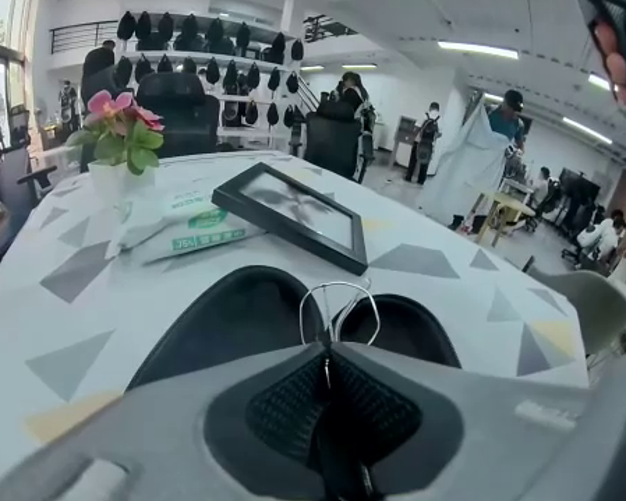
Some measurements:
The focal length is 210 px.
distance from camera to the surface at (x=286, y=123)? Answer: 2.45 m.
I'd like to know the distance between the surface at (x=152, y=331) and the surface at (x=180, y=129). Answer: 1.17 m.
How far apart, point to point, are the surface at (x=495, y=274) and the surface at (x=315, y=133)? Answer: 1.91 m.
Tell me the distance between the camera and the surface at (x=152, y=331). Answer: 0.12 m.
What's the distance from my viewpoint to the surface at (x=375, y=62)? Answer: 3.95 m.
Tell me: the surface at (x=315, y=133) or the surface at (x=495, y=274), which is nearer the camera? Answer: The surface at (x=495, y=274).
